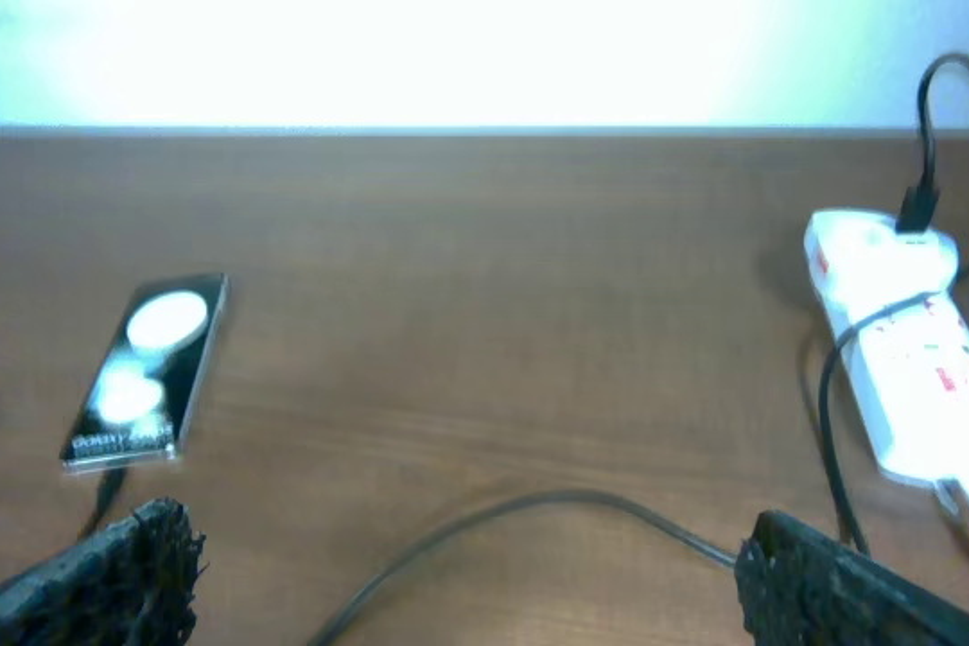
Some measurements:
How far am I from the phone near (130,427), measured at the fingertips? Use m. Reply in plain English. The phone near (130,427) sits 0.325 m from the gripper's fingertips.
